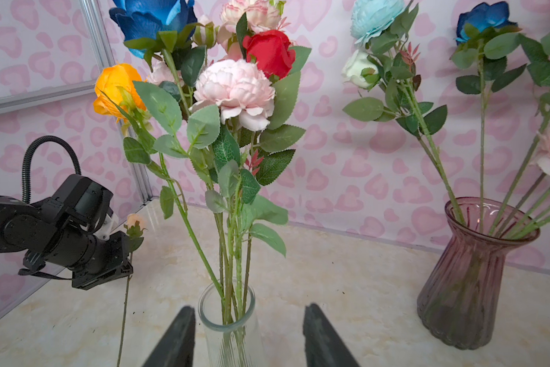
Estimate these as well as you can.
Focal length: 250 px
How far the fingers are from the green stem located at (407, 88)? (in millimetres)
The gap from the gripper tips to the green stem located at (407, 88) is around 405 millimetres.
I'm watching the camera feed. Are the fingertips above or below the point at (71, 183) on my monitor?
In the photo, the fingertips are below the point at (71, 183).
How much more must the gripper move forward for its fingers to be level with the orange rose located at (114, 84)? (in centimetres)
The forward distance from the fingertips along the gripper's axis to the orange rose located at (114, 84) is 25.5 centimetres.
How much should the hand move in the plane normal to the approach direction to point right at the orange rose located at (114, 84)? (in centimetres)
Aligning the claw with the orange rose located at (114, 84) in the end effector's frame takes 15.7 centimetres left and 4.5 centimetres up.
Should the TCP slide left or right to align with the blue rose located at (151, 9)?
To line up with the blue rose located at (151, 9), the gripper must shift left.
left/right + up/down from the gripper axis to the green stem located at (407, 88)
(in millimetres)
To line the gripper up with the green stem located at (407, 88) in its own frame, it should move 243 millimetres right and 29 millimetres up.
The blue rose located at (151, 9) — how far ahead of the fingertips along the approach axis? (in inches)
The blue rose located at (151, 9) lies ahead of the gripper tips, along the gripper axis, by 6.8 inches.
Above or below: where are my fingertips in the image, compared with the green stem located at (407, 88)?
In the image, the fingertips are below the green stem located at (407, 88).
